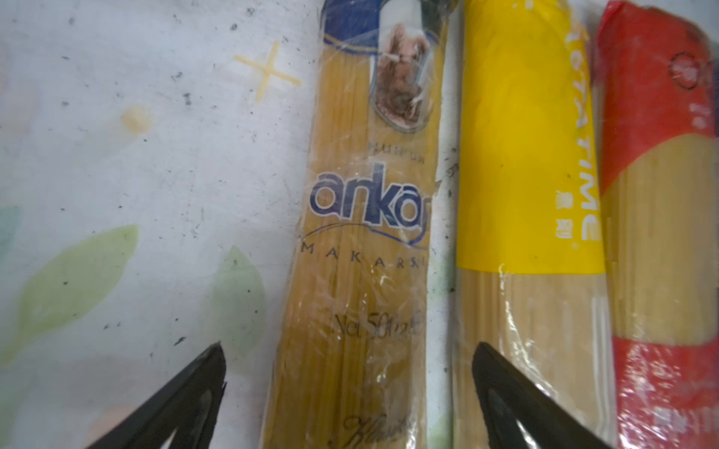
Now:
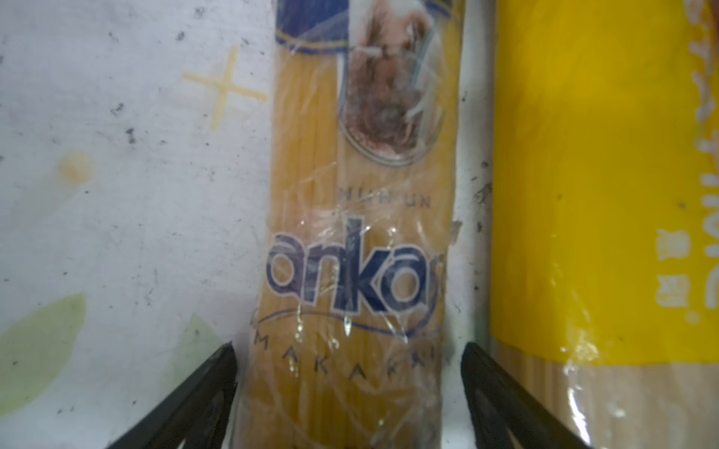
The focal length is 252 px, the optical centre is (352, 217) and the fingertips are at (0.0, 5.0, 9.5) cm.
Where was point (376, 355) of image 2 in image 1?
[391, 254]
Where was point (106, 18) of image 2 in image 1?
[173, 4]
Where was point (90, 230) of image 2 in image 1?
[146, 172]
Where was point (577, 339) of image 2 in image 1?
[511, 258]
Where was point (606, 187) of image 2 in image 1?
[528, 161]
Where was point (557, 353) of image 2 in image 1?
[499, 268]
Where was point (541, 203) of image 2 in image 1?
[491, 172]
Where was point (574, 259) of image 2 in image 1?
[510, 207]
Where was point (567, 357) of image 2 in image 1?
[506, 269]
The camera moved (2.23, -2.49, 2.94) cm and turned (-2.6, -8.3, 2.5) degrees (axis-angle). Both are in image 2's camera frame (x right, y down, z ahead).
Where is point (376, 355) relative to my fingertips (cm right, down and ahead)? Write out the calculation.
Match in image 1: (391, 254)
Lens distortion: small
Without the rotation = (391, 254) rotated by (2.6, 8.3, -2.5) degrees = (431, 241)
Disparity in y = 241 − 355 = -114 px
Pixels from centre = 241 − 217 = 24 px
Depth = (focal length × move down − pixels from centre × move ahead) ÷ disparity = (252 × (-2.49) − 24 × 2.94) ÷ (-114) = (-627.48 − 70.56) ÷ (-114) = -698.04 ÷ (-114) = 6.1 cm
Right of the camera ≈ 0.6 cm
Down from the camera ≈ 3.1 cm
Offset = (right, down, depth) − fingertips = (0.6, 3.1, 6.1) − (0.0, 5.0, 9.5) = (0.6, -1.9, -3.4) cm
Between the fingers? no
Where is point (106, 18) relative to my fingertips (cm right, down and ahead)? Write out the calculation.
Match in image 1: (173, 4)
Lens distortion: small
Without the rotation = (173, 4) rotated by (2.6, 8.3, -2.5) degrees = (209, 11)
Disparity in x = 209 − 106 = 103 px
Pixels from centre = 209 − 352 = -143 px
Depth = (focal length × move right − pixels from centre × move ahead) ÷ disparity = (252 × 2.23 − (-143) × 2.94) ÷ 103 = (561.96 − (-420.42)) ÷ 103 = 982.38 ÷ 103 = 9.5 cm
Right of the camera ≈ -9.4 cm
Down from the camera ≈ -7.1 cm
Offset = (right, down, depth) − fingertips = (-9.4, -7.1, 9.5) − (0.0, 5.0, 9.5) = (-9.4, -12.1, 0.0) cm
Between the fingers? no
